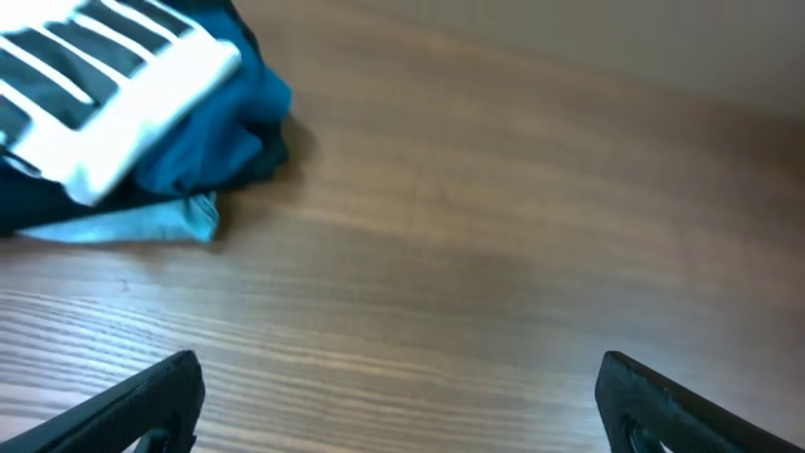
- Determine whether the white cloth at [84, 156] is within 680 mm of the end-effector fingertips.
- Yes
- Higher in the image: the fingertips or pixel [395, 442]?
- The fingertips
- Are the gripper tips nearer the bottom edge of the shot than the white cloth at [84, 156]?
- Yes
